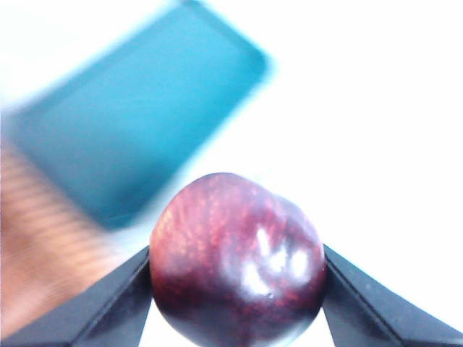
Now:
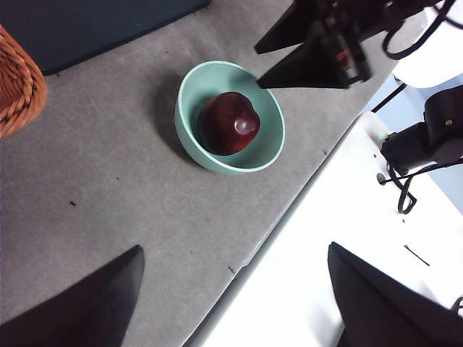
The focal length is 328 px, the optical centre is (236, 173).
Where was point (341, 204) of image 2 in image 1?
out of view
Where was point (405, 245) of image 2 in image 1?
out of view
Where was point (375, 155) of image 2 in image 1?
out of view
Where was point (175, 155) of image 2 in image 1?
hidden
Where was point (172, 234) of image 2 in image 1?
out of view
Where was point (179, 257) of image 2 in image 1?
out of view
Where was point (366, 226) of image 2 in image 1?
out of view
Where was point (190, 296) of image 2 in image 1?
out of view
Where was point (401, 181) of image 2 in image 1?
out of view
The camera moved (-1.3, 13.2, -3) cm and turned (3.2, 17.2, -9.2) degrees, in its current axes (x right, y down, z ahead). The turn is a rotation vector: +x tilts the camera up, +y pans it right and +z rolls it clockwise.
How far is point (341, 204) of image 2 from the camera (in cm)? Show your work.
Same point in image 1: out of view, so can't triangulate
Depth by eye ~ 44.6 cm
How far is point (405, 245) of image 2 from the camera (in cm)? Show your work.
Same point in image 1: out of view, so can't triangulate
Depth by eye ~ 48.6 cm
